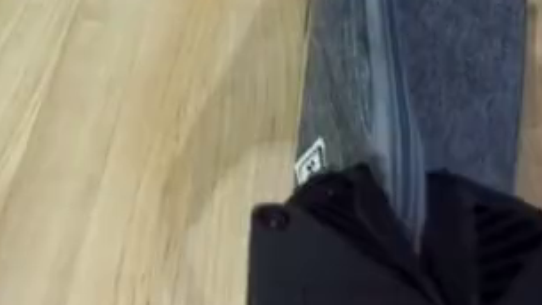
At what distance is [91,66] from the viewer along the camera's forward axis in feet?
1.144

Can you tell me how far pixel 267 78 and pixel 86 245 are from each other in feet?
0.395

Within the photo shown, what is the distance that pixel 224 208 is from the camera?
290mm

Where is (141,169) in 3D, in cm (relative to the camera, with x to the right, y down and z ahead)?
(-6.2, 0.8, 30.8)

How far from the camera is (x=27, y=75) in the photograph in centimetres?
35.2

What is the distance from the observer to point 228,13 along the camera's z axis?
1.173 ft

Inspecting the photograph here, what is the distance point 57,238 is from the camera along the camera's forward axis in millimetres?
292

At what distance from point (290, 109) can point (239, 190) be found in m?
0.051

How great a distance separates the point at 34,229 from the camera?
29.6 centimetres

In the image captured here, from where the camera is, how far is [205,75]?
33.5 cm

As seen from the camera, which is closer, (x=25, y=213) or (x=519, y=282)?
(x=519, y=282)

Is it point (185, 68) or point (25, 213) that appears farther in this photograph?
point (185, 68)

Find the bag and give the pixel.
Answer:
(427, 16)

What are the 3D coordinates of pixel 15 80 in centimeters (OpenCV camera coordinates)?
(-14.2, -4.0, 35.0)

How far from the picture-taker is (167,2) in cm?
36.8

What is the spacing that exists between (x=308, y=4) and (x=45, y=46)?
0.151 meters

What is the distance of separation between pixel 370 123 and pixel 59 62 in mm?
223
